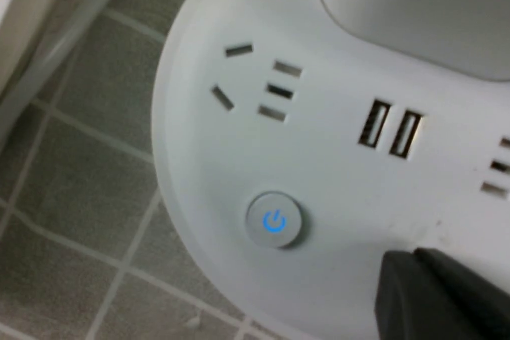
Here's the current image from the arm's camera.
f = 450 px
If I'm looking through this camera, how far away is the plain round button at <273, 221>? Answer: About 12.5 centimetres.
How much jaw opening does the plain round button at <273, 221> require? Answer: Best guess: 1.5 centimetres.
